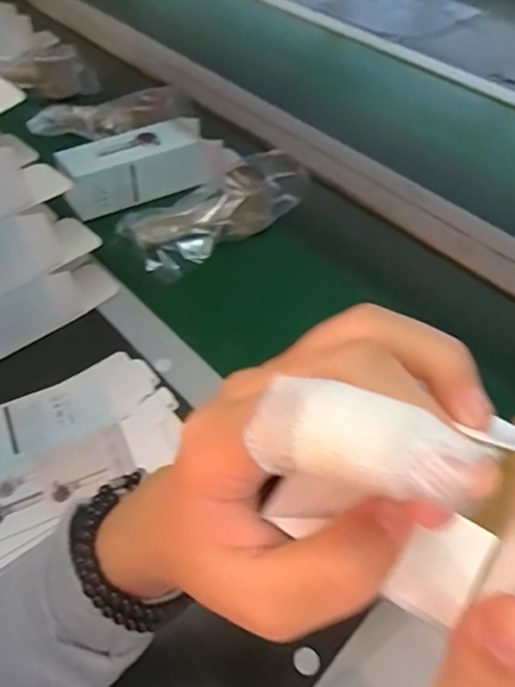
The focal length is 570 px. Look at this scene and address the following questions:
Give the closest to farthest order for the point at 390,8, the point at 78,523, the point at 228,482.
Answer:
the point at 228,482 < the point at 78,523 < the point at 390,8

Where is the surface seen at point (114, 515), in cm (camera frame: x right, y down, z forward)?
(-5.8, 6.9, 22.5)

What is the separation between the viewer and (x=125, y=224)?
627 mm

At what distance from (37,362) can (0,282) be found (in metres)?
0.096

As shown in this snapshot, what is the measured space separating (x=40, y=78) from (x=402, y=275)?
59.0 cm

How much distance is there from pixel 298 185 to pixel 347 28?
723 mm

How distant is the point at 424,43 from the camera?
1.185 metres

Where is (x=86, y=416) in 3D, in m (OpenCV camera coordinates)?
(-0.140, 0.059, 0.459)

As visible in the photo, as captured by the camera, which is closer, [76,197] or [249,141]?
[76,197]

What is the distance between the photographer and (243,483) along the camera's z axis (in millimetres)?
141

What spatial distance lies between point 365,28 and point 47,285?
0.995 meters

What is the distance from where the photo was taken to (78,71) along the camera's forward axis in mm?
849

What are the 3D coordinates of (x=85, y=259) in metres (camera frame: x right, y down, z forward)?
(-0.177, -0.087, 0.577)

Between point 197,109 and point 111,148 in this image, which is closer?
point 111,148

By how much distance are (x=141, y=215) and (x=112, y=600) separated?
489 millimetres

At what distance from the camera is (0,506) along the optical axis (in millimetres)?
410

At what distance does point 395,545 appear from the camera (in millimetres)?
148

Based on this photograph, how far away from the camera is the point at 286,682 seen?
1.194ft

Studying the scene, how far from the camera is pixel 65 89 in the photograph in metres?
0.842

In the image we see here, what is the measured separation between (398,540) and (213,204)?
20.29 inches

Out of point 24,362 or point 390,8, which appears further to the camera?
point 390,8

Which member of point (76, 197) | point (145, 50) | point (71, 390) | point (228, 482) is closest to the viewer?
point (228, 482)

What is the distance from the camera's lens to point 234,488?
5.61 inches
